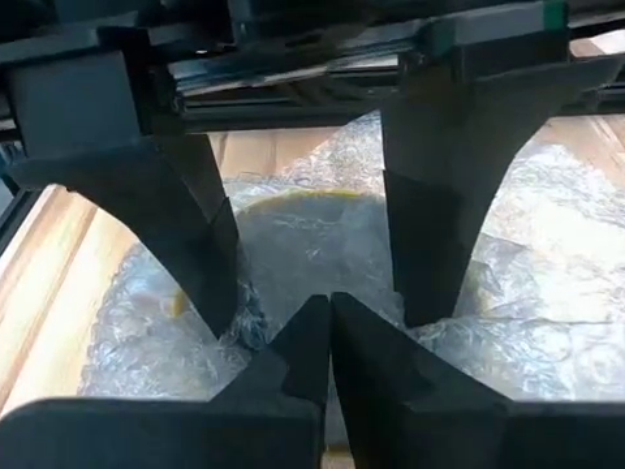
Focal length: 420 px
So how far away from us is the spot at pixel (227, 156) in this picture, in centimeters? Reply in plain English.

The spot at pixel (227, 156) lies at roughly 34.9 cm from the camera.

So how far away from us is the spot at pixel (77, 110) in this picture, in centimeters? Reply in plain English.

The spot at pixel (77, 110) lies at roughly 8.2 cm from the camera.

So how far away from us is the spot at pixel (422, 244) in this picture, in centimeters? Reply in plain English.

The spot at pixel (422, 244) lies at roughly 12.1 cm from the camera.

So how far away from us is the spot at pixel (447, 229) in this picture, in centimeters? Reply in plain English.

The spot at pixel (447, 229) lies at roughly 11.3 cm from the camera.

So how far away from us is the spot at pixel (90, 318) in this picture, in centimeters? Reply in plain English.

The spot at pixel (90, 318) lies at roughly 23.9 cm from the camera.

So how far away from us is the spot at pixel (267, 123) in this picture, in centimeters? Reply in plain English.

The spot at pixel (267, 123) lies at roughly 37.2 cm from the camera.

